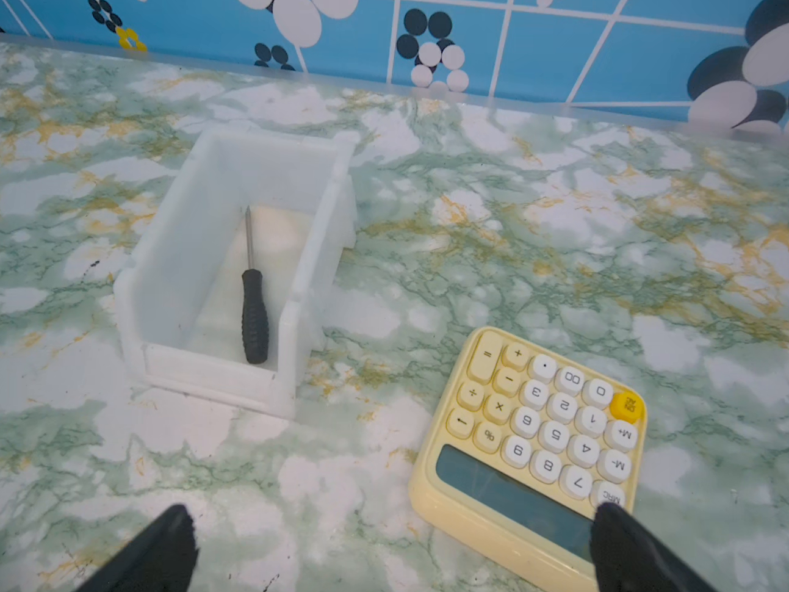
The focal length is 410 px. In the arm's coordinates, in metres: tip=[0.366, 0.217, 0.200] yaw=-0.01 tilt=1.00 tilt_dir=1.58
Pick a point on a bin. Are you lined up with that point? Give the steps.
Bin: at (179, 240)
Spot straight below the gripper: (390, 539)
Gap right in the picture ~ -0.149 m
Gap up in the picture ~ 0.174 m
Picture right, in the arm's axes = (cos(yaw), sin(yaw)) = (cos(-0.01), sin(-0.01)) = (1.000, -0.010)
Picture up, in the arm's axes = (-sin(yaw), cos(yaw)) = (0.010, 1.000)
Move = gap right * picture right + gap up * picture up = -0.149 * (1.000, -0.010) + 0.174 * (0.010, 1.000) = (-0.147, 0.175) m
Target = tip + move = (0.366, 0.217) + (-0.147, 0.175) = (0.219, 0.392) m
Distance to move = sqrt((-0.147)**2 + 0.175**2) = 0.229 m
Lined up (within 0.02 m)? 0.229 >= 0.02, so no
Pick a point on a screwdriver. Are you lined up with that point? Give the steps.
Screwdriver: at (255, 316)
Spot straight below the gripper: (390, 539)
Gap right in the picture ~ -0.098 m
Gap up in the picture ~ 0.136 m
Picture right, in the arm's axes = (cos(yaw), sin(yaw)) = (cos(-0.01), sin(-0.01)) = (1.000, -0.010)
Picture up, in the arm's axes = (-sin(yaw), cos(yaw)) = (0.010, 1.000)
Move = gap right * picture right + gap up * picture up = -0.098 * (1.000, -0.010) + 0.136 * (0.010, 1.000) = (-0.097, 0.137) m
Target = tip + move = (0.366, 0.217) + (-0.097, 0.137) = (0.269, 0.354) m
Distance to move = sqrt((-0.097)**2 + 0.137**2) = 0.168 m
Lined up (within 0.02 m)? 0.168 >= 0.02, so no
